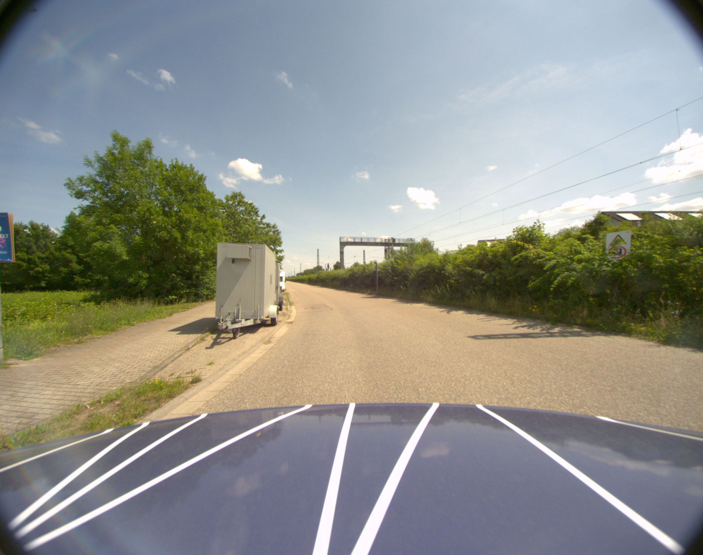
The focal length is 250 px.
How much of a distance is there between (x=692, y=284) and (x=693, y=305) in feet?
1.65

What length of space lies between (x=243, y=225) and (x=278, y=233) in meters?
4.08

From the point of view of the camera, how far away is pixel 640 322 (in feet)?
20.7

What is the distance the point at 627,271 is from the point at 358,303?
11741mm

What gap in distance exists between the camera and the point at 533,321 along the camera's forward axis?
770cm

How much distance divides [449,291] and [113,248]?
53.0 feet

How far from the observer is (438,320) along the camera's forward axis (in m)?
9.04

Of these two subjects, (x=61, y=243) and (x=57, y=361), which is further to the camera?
(x=61, y=243)

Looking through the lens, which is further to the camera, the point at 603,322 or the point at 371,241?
the point at 371,241

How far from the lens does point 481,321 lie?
8635 mm

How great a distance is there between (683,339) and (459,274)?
7.78 m

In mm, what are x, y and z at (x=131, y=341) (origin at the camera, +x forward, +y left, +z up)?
(6543, 5865, -1635)

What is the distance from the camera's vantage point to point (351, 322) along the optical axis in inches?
371

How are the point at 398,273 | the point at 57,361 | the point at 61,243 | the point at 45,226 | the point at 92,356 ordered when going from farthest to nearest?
the point at 45,226, the point at 398,273, the point at 61,243, the point at 92,356, the point at 57,361

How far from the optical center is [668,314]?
560cm

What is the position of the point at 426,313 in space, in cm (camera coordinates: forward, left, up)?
(1075, -320, -147)

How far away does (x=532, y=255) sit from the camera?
809 cm

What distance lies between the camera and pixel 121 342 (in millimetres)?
6539

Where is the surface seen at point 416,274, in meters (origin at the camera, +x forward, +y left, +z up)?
(16.12, -4.13, 0.40)

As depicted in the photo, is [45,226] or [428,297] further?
[45,226]

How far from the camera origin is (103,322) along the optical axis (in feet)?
24.5

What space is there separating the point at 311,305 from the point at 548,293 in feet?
40.5

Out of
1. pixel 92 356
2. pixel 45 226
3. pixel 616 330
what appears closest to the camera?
pixel 92 356
